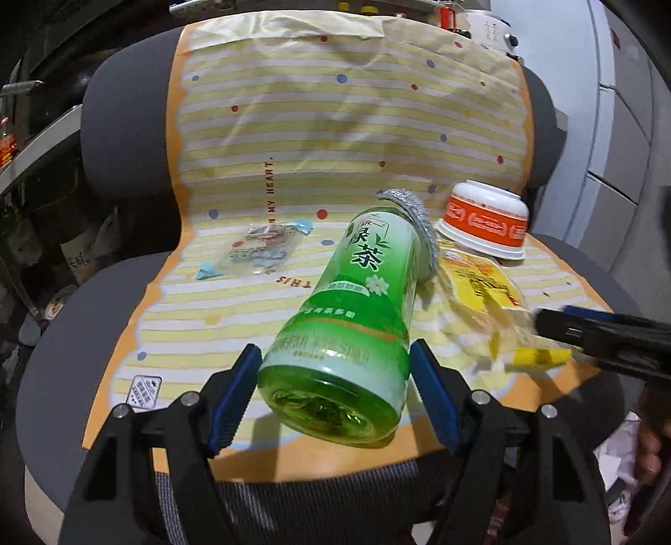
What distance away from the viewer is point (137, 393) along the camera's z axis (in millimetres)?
132

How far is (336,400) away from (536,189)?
1.725ft

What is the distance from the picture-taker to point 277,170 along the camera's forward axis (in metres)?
0.308

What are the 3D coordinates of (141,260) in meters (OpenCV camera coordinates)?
(-0.266, -0.031, 0.283)

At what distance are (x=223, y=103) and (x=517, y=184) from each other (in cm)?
48.4

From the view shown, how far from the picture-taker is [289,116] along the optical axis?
270 mm

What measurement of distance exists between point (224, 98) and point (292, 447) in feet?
1.186

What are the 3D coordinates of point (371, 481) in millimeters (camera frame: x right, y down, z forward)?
(18, 99, 99)

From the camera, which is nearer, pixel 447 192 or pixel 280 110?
pixel 280 110

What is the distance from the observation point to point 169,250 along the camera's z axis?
33.3 centimetres

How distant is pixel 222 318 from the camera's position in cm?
19.8

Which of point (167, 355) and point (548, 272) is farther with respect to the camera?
point (548, 272)

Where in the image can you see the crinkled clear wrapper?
(260, 247)

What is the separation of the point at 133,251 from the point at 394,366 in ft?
1.358

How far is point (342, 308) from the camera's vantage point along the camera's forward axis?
0.106 meters

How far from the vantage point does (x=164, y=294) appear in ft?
0.729

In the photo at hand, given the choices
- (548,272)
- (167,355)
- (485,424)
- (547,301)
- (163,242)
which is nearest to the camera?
(485,424)

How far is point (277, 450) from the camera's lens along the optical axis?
4.52 inches
